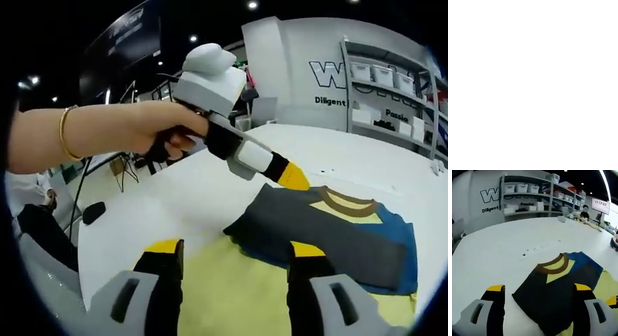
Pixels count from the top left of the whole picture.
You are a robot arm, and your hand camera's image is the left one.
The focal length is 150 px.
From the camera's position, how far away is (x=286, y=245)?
0.175 meters

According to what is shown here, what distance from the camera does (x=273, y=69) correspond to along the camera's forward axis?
1.856 m

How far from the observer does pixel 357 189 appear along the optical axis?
24.4cm

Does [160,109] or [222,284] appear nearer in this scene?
[160,109]

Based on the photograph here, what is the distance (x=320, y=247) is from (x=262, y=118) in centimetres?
219.6

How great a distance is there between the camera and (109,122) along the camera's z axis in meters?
0.100

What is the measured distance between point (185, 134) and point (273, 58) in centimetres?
251.9

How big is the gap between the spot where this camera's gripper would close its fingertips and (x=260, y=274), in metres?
0.074

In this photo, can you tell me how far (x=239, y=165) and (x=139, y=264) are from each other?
0.143 metres

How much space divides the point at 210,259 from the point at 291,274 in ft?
0.463

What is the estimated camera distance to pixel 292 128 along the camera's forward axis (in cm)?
79.9

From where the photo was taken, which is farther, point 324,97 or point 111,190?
point 111,190

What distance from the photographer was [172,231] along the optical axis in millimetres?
235

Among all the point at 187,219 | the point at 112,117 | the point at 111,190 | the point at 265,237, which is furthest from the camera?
the point at 111,190

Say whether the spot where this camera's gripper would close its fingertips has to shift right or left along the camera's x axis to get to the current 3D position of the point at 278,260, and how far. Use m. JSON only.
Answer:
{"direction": "right", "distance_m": 0.049}

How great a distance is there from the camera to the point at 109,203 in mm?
347

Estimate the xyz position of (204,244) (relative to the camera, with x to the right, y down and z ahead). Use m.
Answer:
(-0.042, 0.106, 0.205)

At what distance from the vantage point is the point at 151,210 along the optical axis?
0.979 ft

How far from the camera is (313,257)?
71mm

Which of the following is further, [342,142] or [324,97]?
[324,97]

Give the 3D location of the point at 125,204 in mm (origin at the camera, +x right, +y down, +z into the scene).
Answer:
(-298, 83, 329)

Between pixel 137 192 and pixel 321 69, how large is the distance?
106.48 inches

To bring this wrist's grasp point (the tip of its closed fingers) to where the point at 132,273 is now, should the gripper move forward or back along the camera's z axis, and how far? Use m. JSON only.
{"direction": "back", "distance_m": 0.075}

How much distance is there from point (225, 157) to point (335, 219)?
20.3 centimetres

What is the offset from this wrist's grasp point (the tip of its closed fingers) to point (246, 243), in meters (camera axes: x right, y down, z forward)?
(0.010, 0.040, 0.062)

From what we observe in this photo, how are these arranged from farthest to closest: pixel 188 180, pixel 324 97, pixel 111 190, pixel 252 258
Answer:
1. pixel 111 190
2. pixel 324 97
3. pixel 188 180
4. pixel 252 258

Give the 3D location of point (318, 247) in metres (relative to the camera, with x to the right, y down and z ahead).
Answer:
(0.118, 0.099, 0.159)
